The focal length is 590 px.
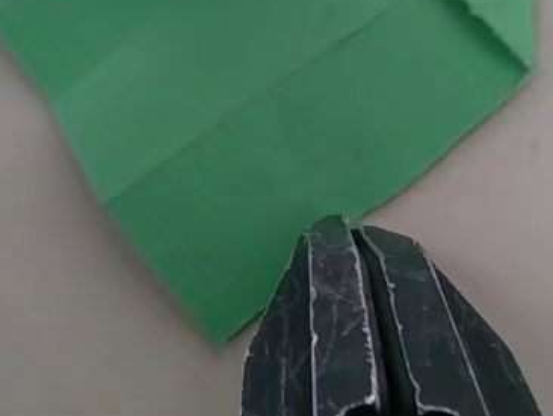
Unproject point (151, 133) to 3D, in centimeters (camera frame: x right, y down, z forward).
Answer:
(-2.5, -1.5, 12.1)

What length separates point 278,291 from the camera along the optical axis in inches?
2.98

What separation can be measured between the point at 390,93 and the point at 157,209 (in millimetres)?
50

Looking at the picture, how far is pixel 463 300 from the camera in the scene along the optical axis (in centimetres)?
7.1

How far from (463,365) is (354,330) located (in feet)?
0.04

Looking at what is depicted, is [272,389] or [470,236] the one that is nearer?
[272,389]

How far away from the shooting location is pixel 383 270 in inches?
2.94

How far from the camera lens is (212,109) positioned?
0.12 m

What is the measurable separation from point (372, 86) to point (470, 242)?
3.5cm

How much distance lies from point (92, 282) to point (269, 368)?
61mm

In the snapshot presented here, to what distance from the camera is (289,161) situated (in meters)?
0.11

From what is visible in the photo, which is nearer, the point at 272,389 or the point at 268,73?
the point at 272,389

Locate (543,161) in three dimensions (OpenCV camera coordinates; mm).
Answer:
(47, -8, 101)

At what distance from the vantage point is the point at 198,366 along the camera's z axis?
0.10 meters

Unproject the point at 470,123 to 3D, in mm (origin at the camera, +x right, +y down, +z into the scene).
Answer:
(36, -15, 106)

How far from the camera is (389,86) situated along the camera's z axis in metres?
0.11

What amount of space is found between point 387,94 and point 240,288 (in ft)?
0.15

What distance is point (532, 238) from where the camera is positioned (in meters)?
0.10

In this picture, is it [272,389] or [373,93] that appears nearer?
[272,389]

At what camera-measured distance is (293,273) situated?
76mm
